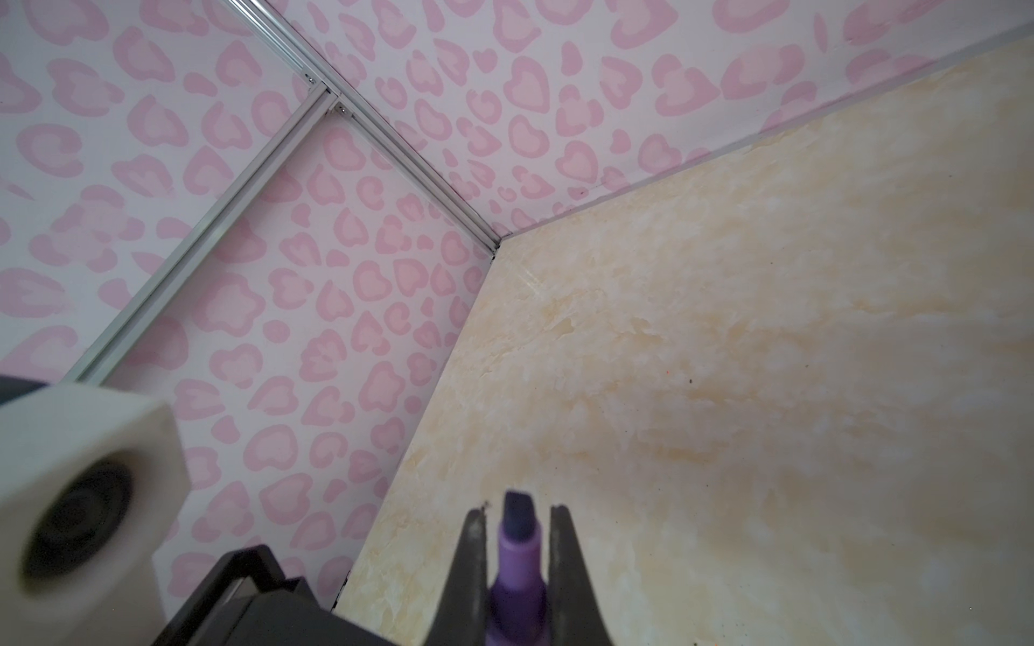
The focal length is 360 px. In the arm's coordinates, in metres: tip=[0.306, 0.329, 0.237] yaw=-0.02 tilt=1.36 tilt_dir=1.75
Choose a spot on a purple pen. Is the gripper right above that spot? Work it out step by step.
Purple pen: at (518, 626)
Spot straight below the gripper: (780, 639)
Error right in the picture ≈ 0.010 m, after correcting for the viewing angle (in raw pixels, the point is left of the landing spot)
Error up in the picture ≈ -0.021 m, after correcting for the viewing angle (in raw pixels, the point is above the landing spot)
Picture right, in the arm's axes = (cos(yaw), sin(yaw)) = (cos(-0.02), sin(-0.02)) = (1.000, -0.020)
Picture up, in the arm's axes = (-sin(yaw), cos(yaw)) = (0.020, 1.000)
Move = error right × picture right + error up × picture up = 0.010 × (1.000, -0.020) + (-0.021) × (0.020, 1.000) = (0.010, -0.021) m
Target = tip + move = (0.306, 0.329) + (0.010, -0.021) = (0.316, 0.308) m
Distance to move = √(0.010² + (-0.021)²) = 0.023 m
Lined up (within 0.02 m)? 0.023 ≥ 0.02, so no
